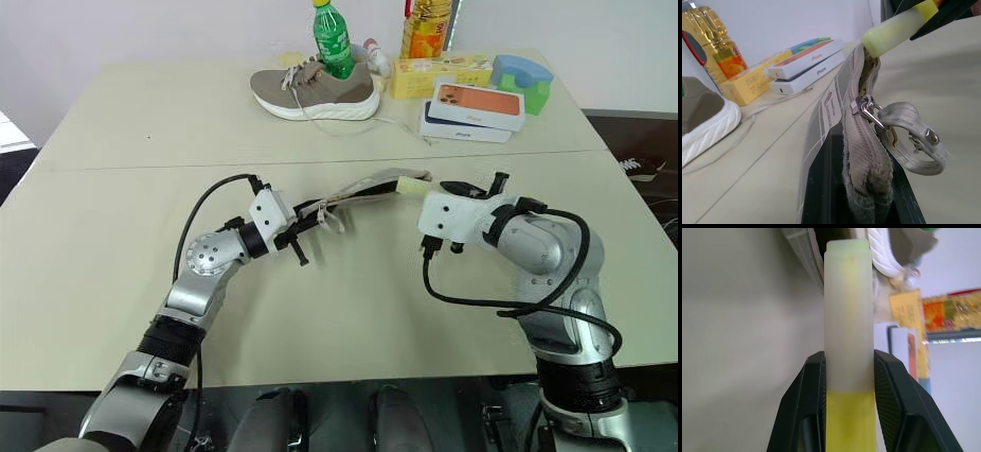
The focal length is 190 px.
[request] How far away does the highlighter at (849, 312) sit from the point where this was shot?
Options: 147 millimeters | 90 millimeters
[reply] 90 millimeters
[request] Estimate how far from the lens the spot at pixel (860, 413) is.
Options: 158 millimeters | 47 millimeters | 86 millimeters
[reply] 86 millimeters
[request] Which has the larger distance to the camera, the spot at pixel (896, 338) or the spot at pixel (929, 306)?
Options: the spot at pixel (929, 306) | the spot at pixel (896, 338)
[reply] the spot at pixel (929, 306)
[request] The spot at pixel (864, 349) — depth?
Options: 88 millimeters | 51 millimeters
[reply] 88 millimeters
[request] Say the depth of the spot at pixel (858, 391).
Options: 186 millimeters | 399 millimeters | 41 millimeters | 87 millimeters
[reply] 87 millimeters
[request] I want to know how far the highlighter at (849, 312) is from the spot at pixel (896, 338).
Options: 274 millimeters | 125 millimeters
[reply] 274 millimeters
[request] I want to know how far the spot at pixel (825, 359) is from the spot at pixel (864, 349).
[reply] 19 millimeters.
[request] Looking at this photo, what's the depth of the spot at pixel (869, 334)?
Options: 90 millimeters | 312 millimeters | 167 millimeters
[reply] 90 millimeters
